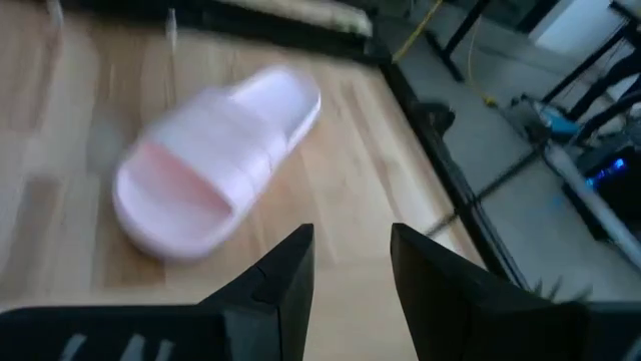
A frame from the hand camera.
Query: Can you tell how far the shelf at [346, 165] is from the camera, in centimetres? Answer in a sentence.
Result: The shelf at [346, 165] sits about 37 cm away.
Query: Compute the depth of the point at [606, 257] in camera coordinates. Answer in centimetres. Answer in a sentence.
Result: The depth is 223 cm.
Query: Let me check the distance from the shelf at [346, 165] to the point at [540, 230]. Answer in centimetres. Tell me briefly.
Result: Roughly 224 cm in a straight line.
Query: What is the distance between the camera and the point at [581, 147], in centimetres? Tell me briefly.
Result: About 294 cm.
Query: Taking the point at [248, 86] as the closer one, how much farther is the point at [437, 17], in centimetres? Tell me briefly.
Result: Something like 348 cm.
